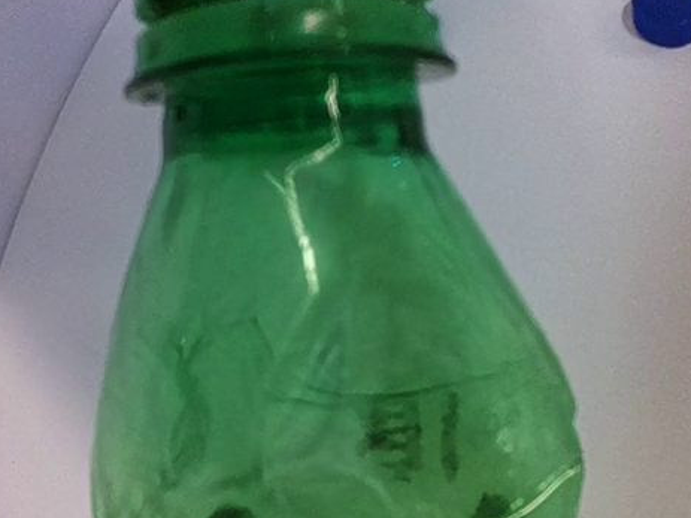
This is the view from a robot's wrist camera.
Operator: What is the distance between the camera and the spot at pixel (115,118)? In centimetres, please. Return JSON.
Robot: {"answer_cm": 40.3}
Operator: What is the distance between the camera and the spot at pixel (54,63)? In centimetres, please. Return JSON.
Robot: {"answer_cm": 50.3}
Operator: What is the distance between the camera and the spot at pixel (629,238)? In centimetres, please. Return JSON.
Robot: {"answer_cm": 15.1}
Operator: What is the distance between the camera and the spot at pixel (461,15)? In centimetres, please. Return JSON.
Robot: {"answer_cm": 22.0}
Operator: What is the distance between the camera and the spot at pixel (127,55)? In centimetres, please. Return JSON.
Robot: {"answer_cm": 44.1}
